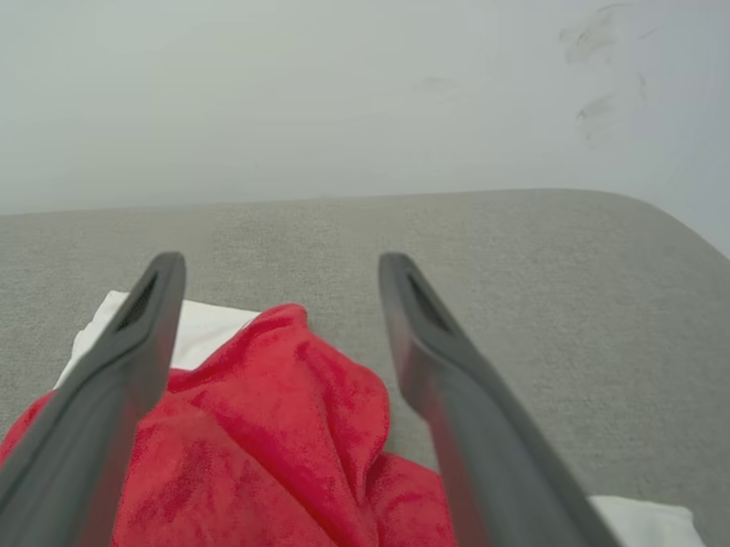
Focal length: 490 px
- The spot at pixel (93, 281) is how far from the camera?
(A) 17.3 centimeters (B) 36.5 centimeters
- B
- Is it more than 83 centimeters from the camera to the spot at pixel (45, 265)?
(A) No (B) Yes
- A
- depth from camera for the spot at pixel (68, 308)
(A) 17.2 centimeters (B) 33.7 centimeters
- B
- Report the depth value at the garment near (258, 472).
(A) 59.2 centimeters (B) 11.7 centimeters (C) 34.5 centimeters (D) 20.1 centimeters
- D
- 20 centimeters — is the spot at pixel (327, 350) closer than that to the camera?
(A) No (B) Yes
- A
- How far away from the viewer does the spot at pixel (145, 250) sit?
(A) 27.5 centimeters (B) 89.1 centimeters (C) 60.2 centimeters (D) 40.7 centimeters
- D
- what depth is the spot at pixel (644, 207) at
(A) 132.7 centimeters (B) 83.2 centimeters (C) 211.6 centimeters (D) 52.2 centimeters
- D
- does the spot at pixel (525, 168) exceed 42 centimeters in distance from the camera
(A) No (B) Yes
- B
